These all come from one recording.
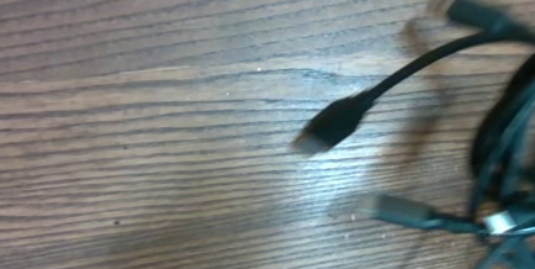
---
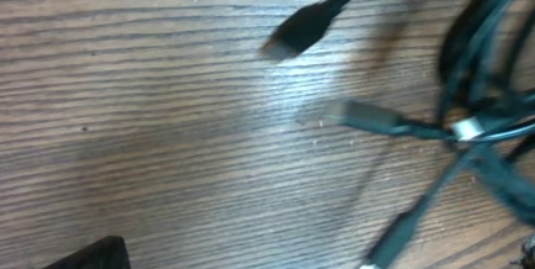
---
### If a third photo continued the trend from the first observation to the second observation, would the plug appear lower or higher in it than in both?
Higher

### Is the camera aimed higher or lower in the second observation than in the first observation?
Lower

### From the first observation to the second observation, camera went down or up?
Down

